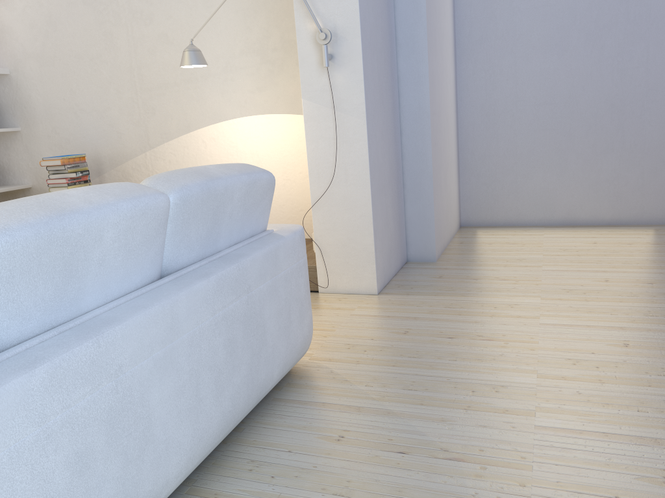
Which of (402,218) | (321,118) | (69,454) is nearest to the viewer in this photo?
(69,454)

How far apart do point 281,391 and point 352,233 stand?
122 cm

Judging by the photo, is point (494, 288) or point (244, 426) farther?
point (494, 288)

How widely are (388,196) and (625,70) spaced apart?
2.18 m

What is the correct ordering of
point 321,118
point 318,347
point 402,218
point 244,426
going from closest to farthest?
point 244,426 → point 318,347 → point 321,118 → point 402,218

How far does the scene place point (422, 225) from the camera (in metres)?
3.75

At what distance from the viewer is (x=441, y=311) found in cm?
285

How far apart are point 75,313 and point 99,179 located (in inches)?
139

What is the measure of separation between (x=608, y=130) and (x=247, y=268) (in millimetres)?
3535

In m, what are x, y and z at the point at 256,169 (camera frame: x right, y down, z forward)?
(-0.27, -0.29, 2.07)

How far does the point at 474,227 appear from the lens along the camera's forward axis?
4.76m

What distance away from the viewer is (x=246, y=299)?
180 centimetres

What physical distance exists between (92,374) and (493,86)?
4.04m

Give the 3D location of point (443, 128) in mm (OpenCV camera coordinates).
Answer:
(769, -836, 3998)

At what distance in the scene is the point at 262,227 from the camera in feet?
7.12

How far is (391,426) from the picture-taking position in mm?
1840

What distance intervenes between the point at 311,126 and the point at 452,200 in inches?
67.3

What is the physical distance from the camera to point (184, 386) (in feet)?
4.90

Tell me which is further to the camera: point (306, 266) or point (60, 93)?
point (60, 93)

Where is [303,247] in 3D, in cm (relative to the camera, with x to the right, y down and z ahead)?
(-11, -1, 222)

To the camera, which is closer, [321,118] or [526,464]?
[526,464]

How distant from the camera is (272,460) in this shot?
1708 millimetres

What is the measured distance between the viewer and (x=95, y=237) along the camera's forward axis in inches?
51.3
